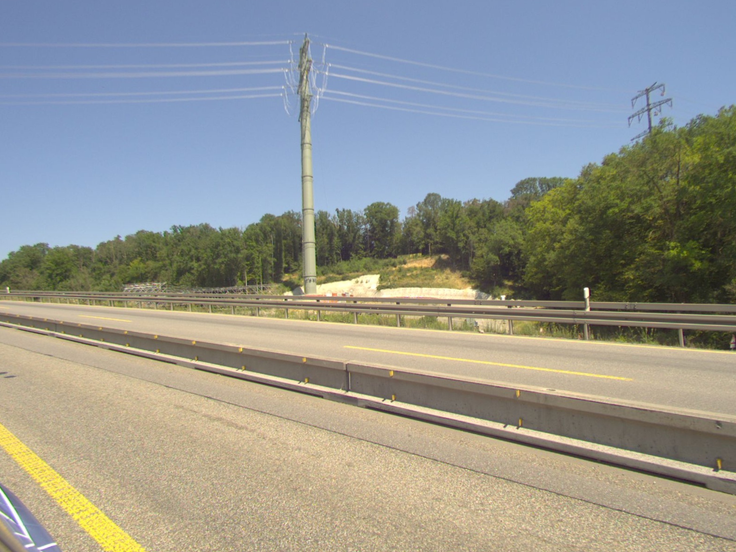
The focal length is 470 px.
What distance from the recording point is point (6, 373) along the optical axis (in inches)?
317

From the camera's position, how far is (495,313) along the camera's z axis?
41.8 ft

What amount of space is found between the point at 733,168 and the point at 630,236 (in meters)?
15.7

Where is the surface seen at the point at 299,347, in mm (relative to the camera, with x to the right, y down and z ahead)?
(-1556, 1609, 10751)

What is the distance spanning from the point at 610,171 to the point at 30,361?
58.1 meters

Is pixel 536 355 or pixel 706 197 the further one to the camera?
pixel 706 197

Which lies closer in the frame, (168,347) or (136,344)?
(168,347)

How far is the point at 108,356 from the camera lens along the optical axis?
31.8 feet

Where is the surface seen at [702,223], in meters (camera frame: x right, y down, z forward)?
(34.12, -5.23, 46.63)

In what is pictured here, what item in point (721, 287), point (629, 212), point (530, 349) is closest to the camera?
point (530, 349)

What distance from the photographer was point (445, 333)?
1282cm

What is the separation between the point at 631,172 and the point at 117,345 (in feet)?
179

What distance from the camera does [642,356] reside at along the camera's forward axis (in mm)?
8628

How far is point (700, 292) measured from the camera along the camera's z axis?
48.6 m

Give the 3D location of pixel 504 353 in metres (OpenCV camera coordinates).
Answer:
(2.75, 1.52, 9.29)

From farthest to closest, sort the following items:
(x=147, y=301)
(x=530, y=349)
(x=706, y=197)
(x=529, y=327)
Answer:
(x=706, y=197) > (x=147, y=301) > (x=529, y=327) > (x=530, y=349)

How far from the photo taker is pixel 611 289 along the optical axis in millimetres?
54572

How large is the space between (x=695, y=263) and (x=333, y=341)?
4808 cm

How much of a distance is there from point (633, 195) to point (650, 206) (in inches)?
301

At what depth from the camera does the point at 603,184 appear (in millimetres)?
55273

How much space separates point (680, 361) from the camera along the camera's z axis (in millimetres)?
7998

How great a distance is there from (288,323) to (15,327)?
9166mm

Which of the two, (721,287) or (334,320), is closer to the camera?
(334,320)
